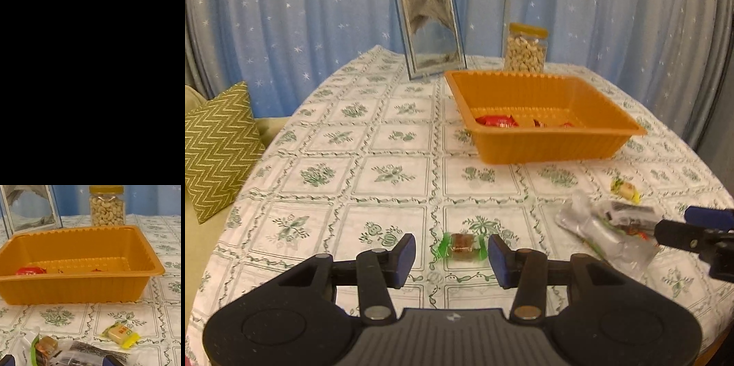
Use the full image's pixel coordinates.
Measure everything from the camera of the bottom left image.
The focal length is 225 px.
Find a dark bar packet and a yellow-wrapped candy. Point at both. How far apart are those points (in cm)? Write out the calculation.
Dark bar packet: at (83, 358), depth ≈ 22.2 cm
Yellow-wrapped candy: at (121, 335), depth ≈ 25.7 cm
Gap across the image ≈ 5.2 cm
Depth gap = 25.7 − 22.2 = 3.5 cm
Total distance = √(gap across the image² + depth gap²) = √(5.2² + 3.5²) = 6.3 cm
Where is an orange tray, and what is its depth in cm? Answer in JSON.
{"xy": [71, 290], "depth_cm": 31.6}
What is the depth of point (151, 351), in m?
0.24
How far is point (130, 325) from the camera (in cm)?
28.4
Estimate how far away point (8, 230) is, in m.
0.59
